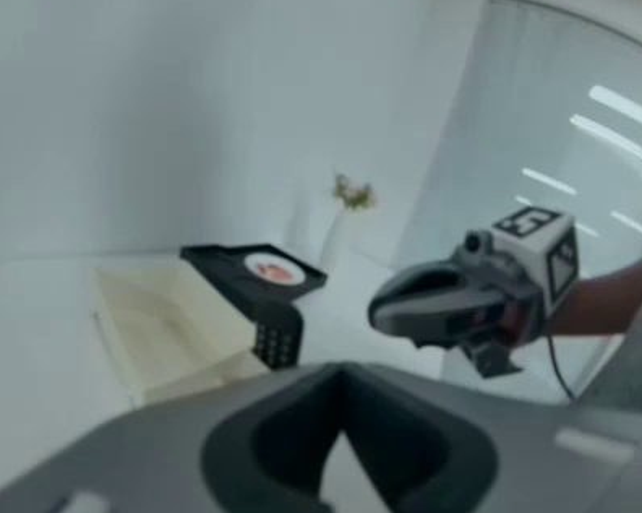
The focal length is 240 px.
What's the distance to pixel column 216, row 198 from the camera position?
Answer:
56.5 cm.
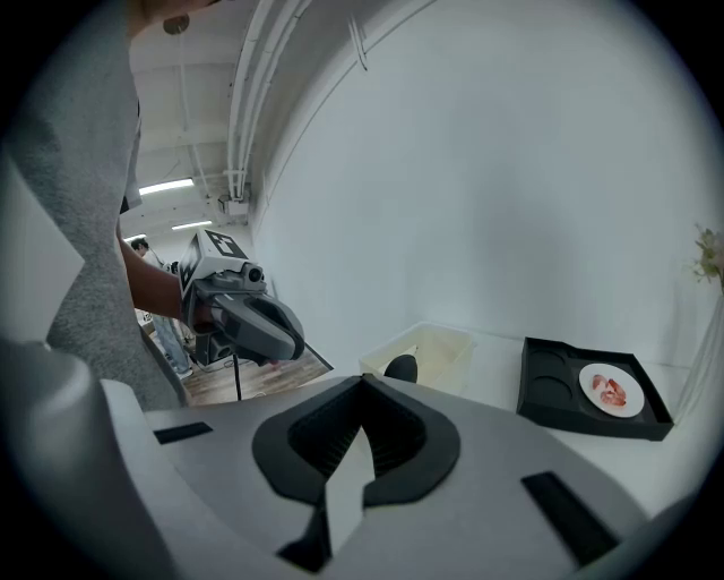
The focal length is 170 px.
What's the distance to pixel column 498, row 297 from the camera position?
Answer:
40.6 cm.
